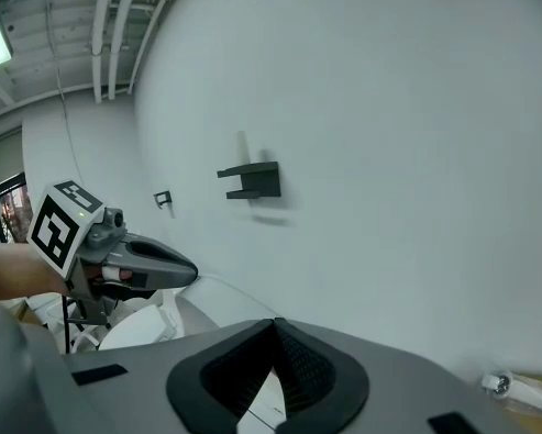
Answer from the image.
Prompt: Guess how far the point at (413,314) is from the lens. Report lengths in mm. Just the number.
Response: 273

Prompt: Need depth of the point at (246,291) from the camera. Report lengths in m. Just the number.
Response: 0.770

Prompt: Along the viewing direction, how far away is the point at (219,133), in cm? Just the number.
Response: 58.3

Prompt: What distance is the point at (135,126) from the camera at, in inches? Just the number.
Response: 68.3

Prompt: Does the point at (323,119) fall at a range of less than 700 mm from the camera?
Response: Yes.

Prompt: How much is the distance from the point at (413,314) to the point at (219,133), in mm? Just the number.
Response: 810

